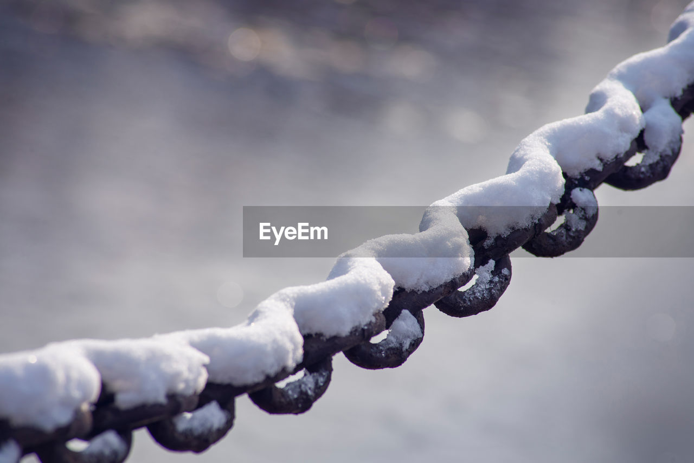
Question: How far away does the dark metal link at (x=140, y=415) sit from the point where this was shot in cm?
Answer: 65.3 centimetres

